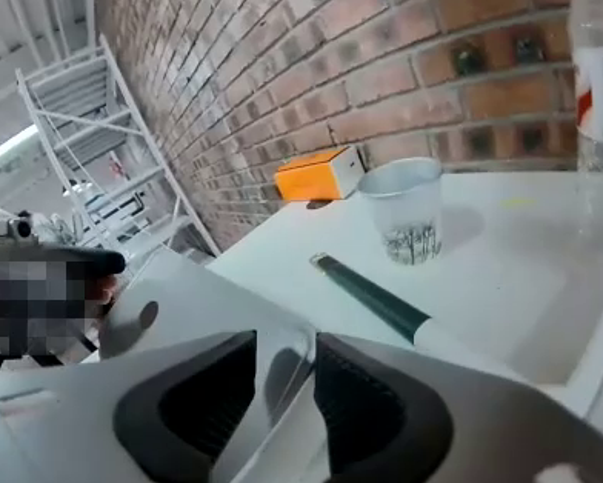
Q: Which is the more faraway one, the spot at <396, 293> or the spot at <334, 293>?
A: spot at <334, 293>
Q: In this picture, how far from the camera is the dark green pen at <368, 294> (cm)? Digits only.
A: 18.2
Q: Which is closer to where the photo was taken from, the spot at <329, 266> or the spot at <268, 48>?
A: spot at <329, 266>
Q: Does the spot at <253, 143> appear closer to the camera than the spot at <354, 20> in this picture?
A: No
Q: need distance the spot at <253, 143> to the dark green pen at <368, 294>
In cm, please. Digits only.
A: 59.1
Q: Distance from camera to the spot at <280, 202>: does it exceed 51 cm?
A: Yes
